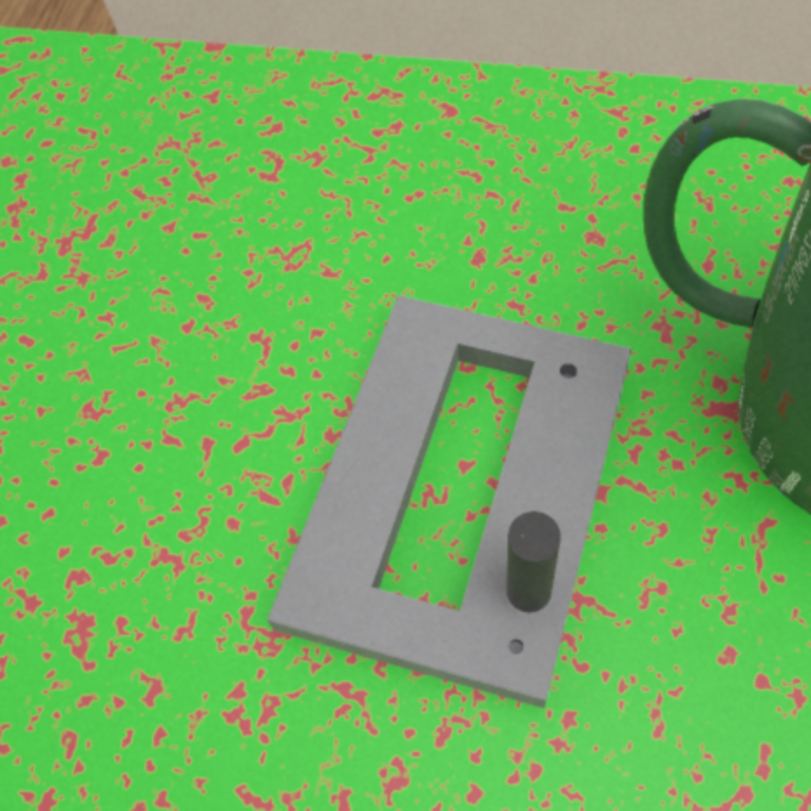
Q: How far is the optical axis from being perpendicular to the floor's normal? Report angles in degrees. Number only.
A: 61
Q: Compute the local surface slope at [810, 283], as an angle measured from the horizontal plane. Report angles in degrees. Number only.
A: 89
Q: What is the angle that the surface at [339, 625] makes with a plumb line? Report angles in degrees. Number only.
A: 90
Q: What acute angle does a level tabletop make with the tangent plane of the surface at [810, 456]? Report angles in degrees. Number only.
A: 85
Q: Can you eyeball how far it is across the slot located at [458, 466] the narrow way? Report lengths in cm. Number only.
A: 3
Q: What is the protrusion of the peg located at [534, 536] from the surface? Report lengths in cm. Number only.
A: 4
